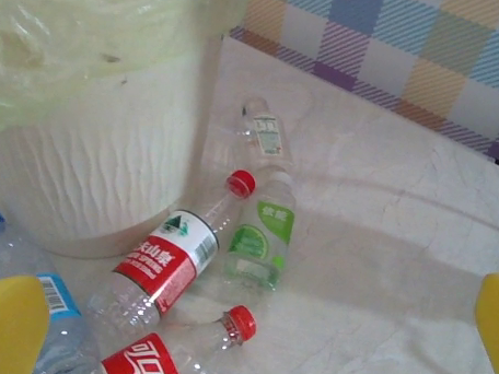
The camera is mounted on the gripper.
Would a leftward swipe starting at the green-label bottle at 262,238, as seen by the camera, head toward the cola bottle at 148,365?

Yes

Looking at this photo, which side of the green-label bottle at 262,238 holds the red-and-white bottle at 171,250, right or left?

Left

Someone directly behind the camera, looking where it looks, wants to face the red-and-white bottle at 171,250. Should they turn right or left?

Left

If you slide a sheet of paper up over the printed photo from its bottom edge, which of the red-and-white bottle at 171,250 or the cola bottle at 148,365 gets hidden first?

The cola bottle

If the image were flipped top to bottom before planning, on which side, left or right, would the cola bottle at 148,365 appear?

Left

